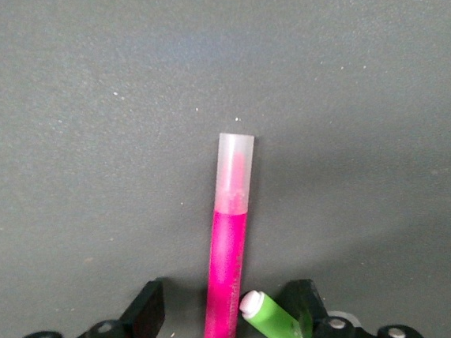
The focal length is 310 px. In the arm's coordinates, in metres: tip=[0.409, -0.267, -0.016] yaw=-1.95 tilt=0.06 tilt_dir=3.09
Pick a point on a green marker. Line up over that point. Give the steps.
Green marker: at (276, 320)
Where the gripper would land: (231, 306)
Error right in the image: about 0.023 m
Error up in the image: about -0.001 m
Image right, in the arm's axes = (cos(yaw), sin(yaw)) = (cos(-1.95), sin(-1.95)) = (-0.370, -0.929)
Image up, in the arm's axes = (-sin(yaw), cos(yaw)) = (0.929, -0.370)
Move = error right * image right + error up * image up = 0.023 * (-0.370, -0.929) + (-0.001) * (0.929, -0.370) = (-0.009, -0.021) m
New position = tip + move = (0.409, -0.267) + (-0.009, -0.021) = (0.400, -0.288) m
Distance to move = sqrt((-0.009)^2 + (-0.021)^2) = 0.023 m
Lined up before moving (within 0.02 m)? 0.023 >= 0.02, so no
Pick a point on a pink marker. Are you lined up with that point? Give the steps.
Pink marker: at (228, 259)
Where the gripper would land: (231, 306)
Error right in the image: about 0.001 m
Error up in the image: about 0.034 m
Image right, in the arm's axes = (cos(yaw), sin(yaw)) = (cos(-1.95), sin(-1.95)) = (-0.370, -0.929)
Image up, in the arm's axes = (-sin(yaw), cos(yaw)) = (0.929, -0.370)
Move = error right * image right + error up * image up = 0.001 * (-0.370, -0.929) + 0.034 * (0.929, -0.370) = (0.031, -0.014) m
New position = tip + move = (0.409, -0.267) + (0.031, -0.014) = (0.440, -0.281) m
Distance to move = sqrt(0.031^2 + (-0.014)^2) = 0.034 m
Lined up (within 0.02 m)? 0.034 >= 0.02, so no
